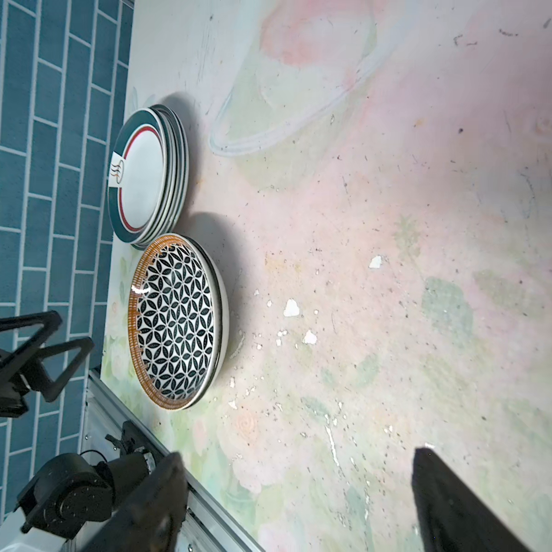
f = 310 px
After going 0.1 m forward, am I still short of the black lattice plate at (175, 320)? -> Yes.
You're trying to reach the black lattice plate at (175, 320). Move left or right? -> With respect to the fingers, the black lattice plate at (175, 320) is located on the left.
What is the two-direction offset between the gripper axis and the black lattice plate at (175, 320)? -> The sideways and vertical offset from the gripper's axis to the black lattice plate at (175, 320) is 0.163 m to the left and 0.147 m down.
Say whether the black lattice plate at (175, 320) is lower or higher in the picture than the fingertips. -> In the picture, the black lattice plate at (175, 320) appears higher than the fingertips.
